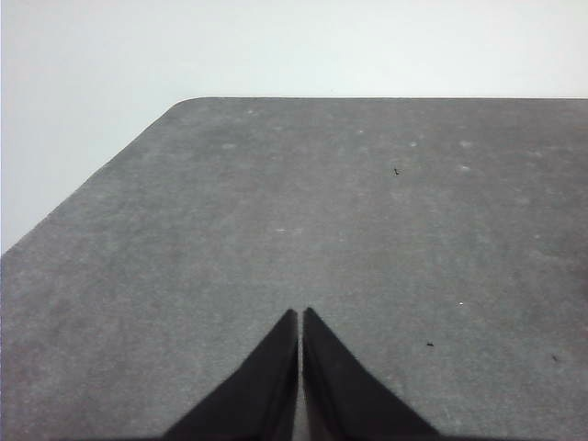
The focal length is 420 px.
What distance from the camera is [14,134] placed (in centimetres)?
75.4

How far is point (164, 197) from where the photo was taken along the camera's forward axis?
42.1cm

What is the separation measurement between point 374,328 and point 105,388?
0.164m

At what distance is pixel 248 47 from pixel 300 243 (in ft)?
1.400

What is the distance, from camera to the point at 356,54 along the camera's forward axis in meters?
0.647

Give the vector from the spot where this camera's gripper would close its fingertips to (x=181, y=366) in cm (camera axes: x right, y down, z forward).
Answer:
(-7.2, 5.7, 12.6)

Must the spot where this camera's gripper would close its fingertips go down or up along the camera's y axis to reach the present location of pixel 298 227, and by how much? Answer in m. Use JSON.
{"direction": "up", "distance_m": 0.024}

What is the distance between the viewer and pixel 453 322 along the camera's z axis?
274 mm

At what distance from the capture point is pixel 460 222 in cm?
37.2

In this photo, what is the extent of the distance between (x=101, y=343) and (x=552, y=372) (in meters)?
0.273

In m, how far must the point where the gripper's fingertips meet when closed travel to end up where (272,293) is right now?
0.180

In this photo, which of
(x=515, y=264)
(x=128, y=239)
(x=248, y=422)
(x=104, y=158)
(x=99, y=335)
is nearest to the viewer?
(x=248, y=422)

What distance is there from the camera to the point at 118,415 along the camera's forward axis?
0.733 feet

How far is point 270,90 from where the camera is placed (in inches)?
26.87

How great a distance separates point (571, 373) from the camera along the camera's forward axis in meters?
0.241

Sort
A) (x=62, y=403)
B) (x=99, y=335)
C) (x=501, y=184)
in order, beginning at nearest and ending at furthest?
(x=62, y=403) < (x=99, y=335) < (x=501, y=184)

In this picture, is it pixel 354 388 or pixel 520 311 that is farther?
pixel 520 311

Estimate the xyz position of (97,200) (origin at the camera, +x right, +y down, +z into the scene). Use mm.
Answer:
(-202, -20, 416)

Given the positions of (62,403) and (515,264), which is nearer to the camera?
(62,403)

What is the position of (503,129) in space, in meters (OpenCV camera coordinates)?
(0.268, -0.122, 0.556)

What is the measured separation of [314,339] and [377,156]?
0.416 m

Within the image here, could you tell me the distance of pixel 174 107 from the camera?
67.1 centimetres

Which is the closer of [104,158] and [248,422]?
[248,422]

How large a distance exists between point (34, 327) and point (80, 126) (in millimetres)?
562

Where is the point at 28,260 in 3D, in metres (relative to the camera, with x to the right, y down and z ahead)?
(-0.220, 0.032, 0.338)

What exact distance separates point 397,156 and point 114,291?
1.105 feet

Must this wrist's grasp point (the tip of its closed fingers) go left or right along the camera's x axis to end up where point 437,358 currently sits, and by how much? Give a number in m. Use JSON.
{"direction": "right", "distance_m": 0.081}
